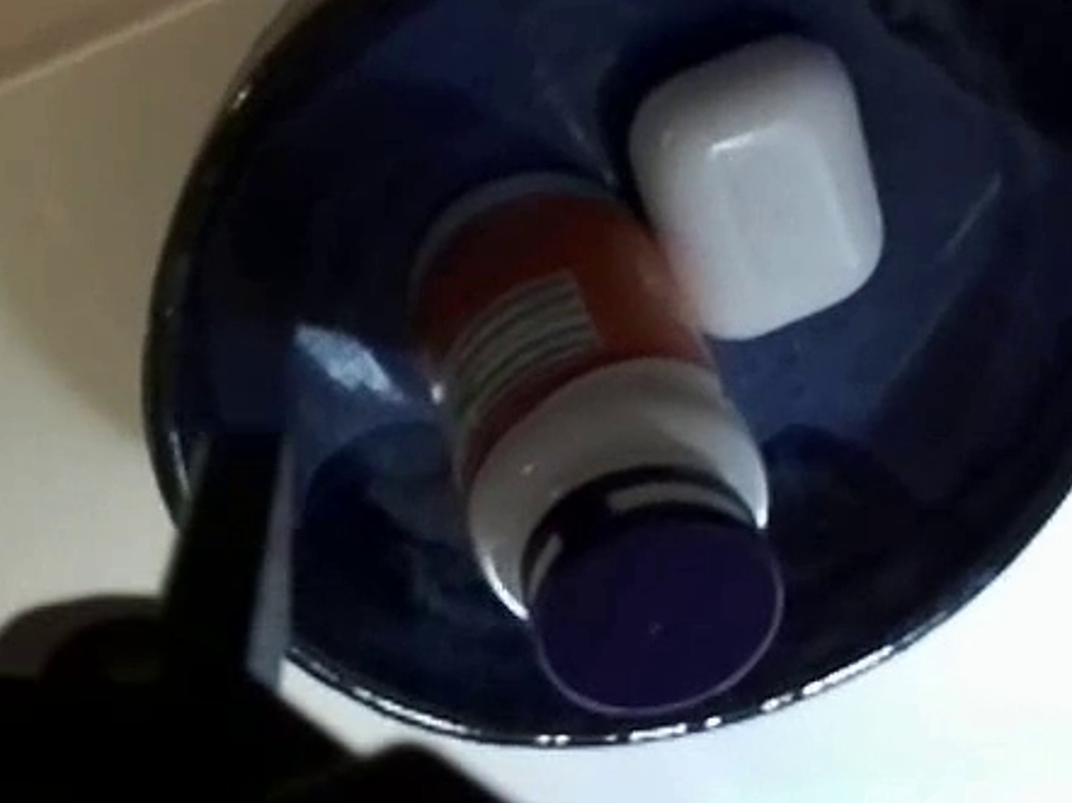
Q: Is the dark purple lid @ (x=660, y=583)'s width under 4 inches? Reply YES or NO.
A: YES
Q: Range to the dark purple lid @ (x=660, y=583) in inches? Leave out the unit.
A: 10.9
